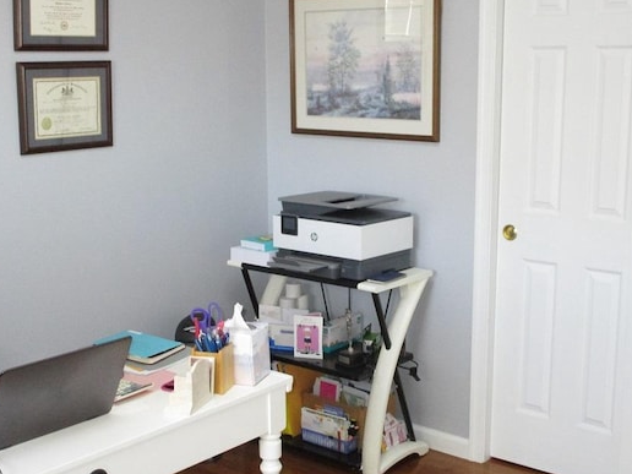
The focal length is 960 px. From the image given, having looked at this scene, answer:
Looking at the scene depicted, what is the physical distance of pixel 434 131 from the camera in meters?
3.77

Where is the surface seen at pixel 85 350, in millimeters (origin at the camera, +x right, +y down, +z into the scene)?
(-513, 253, 2139)

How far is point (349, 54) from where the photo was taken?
157 inches

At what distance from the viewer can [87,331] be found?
370 cm

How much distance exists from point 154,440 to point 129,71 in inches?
72.9

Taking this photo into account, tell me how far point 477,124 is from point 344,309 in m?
1.05

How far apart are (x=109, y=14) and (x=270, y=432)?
5.99 ft

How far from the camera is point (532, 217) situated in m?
3.62

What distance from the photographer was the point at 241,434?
100 inches

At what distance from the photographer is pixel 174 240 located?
4.00 metres

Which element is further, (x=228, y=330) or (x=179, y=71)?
(x=179, y=71)

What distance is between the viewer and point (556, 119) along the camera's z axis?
138 inches

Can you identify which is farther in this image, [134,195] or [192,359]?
[134,195]

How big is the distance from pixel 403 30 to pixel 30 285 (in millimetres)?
1729

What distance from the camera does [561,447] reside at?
3673 mm

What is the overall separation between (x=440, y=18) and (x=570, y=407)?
5.10ft

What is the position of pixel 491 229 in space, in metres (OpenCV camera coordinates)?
(0.68, -0.03, 3.70)

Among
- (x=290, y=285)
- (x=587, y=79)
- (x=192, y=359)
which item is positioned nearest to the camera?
(x=192, y=359)

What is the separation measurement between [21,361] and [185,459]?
4.33 feet

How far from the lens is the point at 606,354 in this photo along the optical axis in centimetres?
349

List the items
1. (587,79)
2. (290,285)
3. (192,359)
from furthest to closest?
(290,285) → (587,79) → (192,359)

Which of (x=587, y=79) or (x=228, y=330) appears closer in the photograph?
(x=228, y=330)

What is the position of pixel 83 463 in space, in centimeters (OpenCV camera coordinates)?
(-52, 50, 215)
